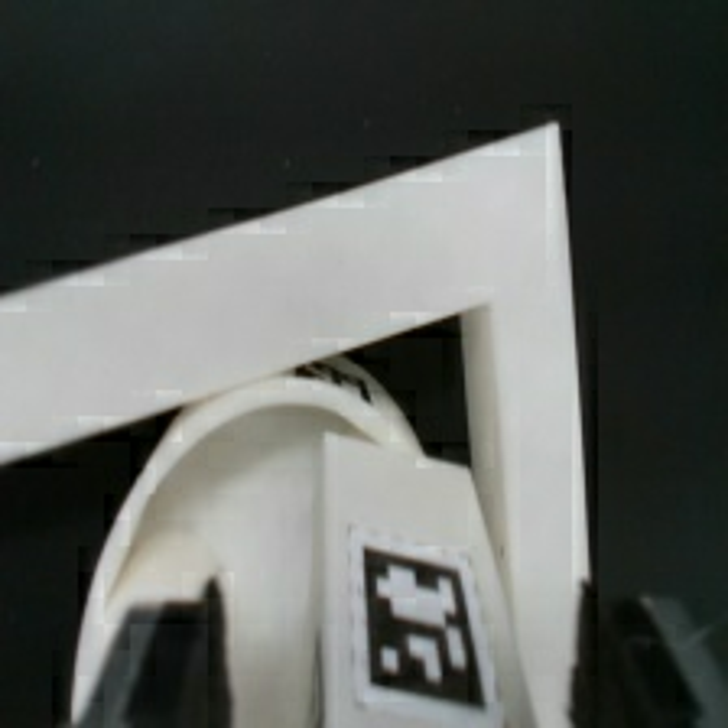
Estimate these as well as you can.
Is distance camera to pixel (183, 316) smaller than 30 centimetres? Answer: Yes.
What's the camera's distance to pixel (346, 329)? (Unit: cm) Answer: 11.7 centimetres.
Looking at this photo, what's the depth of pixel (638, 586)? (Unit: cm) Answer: 16.4 centimetres.
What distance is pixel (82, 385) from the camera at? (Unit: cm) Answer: 11.2 centimetres.
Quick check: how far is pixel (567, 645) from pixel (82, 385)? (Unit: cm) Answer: 11.5 centimetres.
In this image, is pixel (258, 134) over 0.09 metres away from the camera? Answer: Yes.
